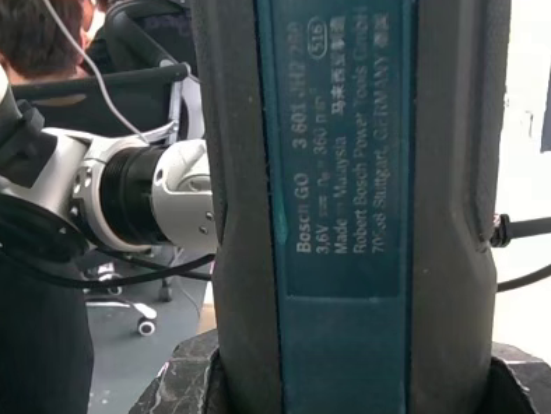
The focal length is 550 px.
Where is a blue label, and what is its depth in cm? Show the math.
Position in the image: (333, 10)
Edge pixels: (273, 204), (409, 204)
Apparent size = 409 − 273 = 136 px
Physical size ≈ 1.5 cm
Depth = focal length × physical size / apparent size = 550 × 1.5 / 136 = 6.1 cm
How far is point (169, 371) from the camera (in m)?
0.07
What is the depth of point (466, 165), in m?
0.06
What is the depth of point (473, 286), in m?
0.07
